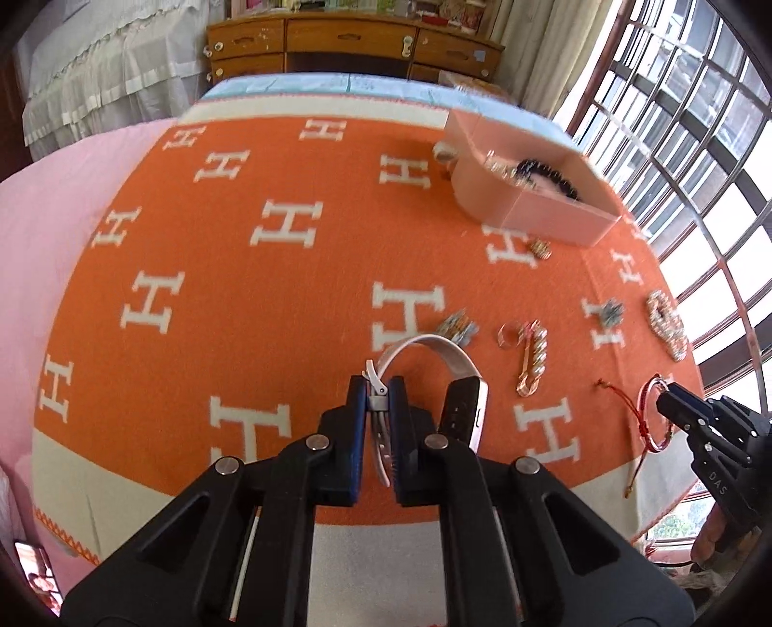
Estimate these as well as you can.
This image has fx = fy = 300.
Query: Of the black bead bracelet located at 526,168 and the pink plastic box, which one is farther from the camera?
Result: the black bead bracelet
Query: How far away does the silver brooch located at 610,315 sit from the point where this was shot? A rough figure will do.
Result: 19 cm
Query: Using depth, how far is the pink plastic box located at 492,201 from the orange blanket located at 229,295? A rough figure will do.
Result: 20 cm
